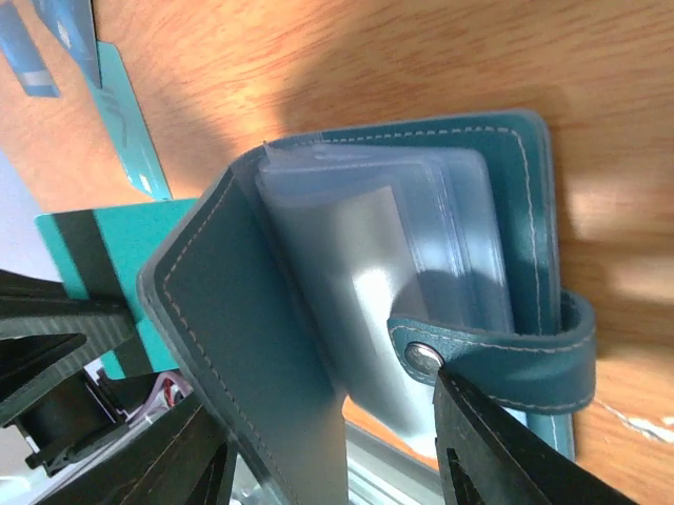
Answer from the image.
Input: Out of pixel (635, 74) and pixel (567, 246), which is closer in?
Output: pixel (635, 74)
Input: So how far away from us is the snap strap at (506, 363) in this picture, in cm?
Output: 8.1
Input: What is the depth value of pixel (471, 381), in cm?
Output: 8.8
Input: Distance from pixel (635, 74) to the snap strap at (506, 363), in cm?
Output: 5.4
Input: Pixel (20, 334) and pixel (237, 410): which one is nearer to the camera?
Output: pixel (237, 410)
Input: How far from the camera would you say pixel (471, 274) is, in cm?
Output: 8.6
Input: i need the depth for pixel (399, 473)
I need it in cm.
Output: 22.1
